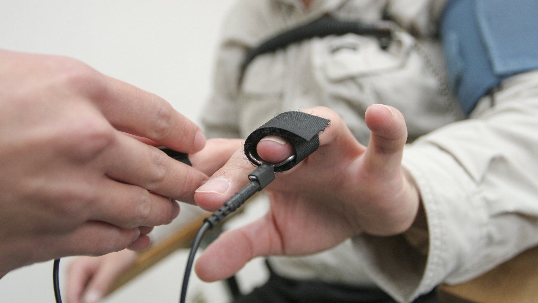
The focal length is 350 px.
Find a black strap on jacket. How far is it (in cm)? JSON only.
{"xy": [319, 31], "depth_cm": 42.0}
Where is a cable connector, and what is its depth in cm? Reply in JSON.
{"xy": [244, 193], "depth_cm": 17.4}
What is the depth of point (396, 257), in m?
0.30
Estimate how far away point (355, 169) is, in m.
0.24
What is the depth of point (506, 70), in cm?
31.7
